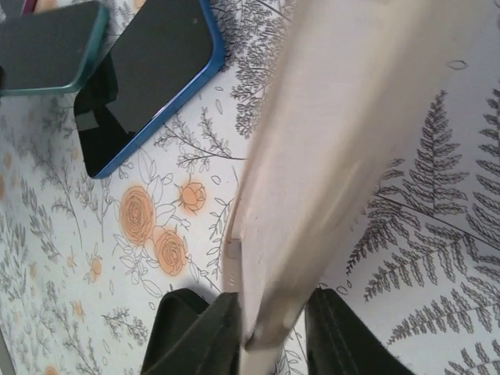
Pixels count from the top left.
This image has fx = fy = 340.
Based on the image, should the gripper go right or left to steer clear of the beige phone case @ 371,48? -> left
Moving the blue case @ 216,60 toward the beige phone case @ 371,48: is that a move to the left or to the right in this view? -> right
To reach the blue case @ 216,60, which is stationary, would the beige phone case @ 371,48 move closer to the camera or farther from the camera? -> farther
